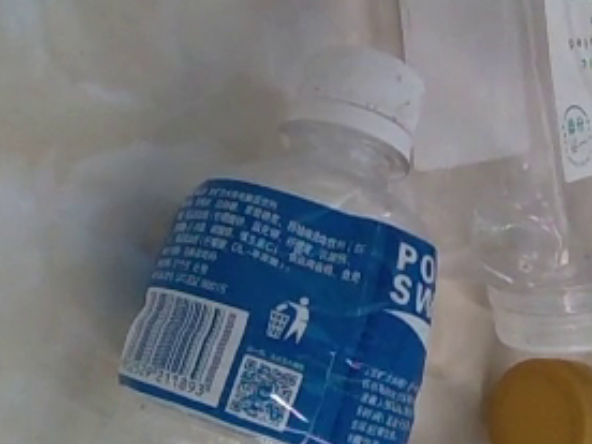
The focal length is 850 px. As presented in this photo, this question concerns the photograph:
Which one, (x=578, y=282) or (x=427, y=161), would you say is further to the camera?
(x=427, y=161)

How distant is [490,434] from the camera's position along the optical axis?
0.911ft

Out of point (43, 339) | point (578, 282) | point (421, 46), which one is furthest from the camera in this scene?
point (421, 46)

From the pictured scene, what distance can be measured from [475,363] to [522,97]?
0.340ft

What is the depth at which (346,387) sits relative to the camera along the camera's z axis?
0.165m

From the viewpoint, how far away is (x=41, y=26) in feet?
0.611

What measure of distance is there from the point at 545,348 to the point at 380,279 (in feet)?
0.338

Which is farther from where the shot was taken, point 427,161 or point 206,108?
point 427,161

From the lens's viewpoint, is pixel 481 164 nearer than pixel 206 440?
No

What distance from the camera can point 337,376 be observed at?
16.4 centimetres

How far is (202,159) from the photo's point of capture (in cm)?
21.4

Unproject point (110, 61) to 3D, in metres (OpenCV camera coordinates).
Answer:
(-0.044, -0.038, 0.197)

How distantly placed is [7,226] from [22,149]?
0.68 inches

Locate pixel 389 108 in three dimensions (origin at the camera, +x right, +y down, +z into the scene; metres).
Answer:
(0.021, -0.026, 0.192)

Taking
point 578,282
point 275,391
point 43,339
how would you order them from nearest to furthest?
1. point 275,391
2. point 43,339
3. point 578,282

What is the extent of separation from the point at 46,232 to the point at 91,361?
3.2cm

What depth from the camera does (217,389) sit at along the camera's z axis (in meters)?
0.159

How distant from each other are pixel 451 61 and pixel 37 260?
0.479 ft

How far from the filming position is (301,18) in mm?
232

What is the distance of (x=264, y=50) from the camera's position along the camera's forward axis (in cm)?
22.5

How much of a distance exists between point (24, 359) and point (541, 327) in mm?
146

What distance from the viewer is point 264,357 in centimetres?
16.1

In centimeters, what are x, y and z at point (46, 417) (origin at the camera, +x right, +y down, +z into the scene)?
(-5.6, 4.4, 19.2)
